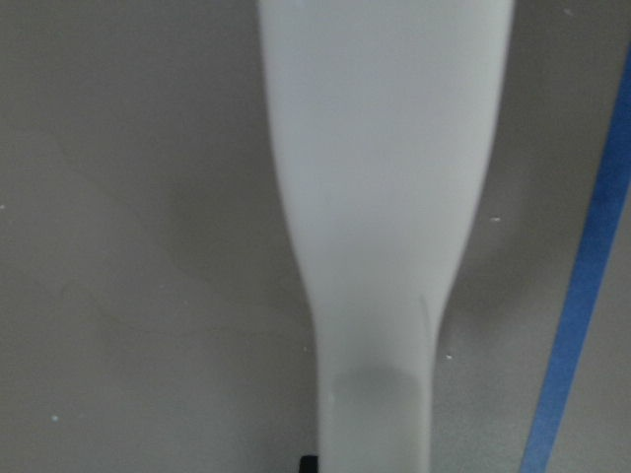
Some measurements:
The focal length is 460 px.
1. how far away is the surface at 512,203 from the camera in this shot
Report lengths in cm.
The depth is 14.4 cm.
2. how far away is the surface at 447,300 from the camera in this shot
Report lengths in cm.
The depth is 15.9 cm.
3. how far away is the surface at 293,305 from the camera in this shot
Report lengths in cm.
The depth is 16.8 cm.
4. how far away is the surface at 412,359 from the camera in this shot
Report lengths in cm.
The depth is 15.4 cm.
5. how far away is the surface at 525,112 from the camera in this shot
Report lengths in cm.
The depth is 13.2 cm.
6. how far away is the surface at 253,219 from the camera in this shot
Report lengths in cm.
The depth is 15.6 cm.
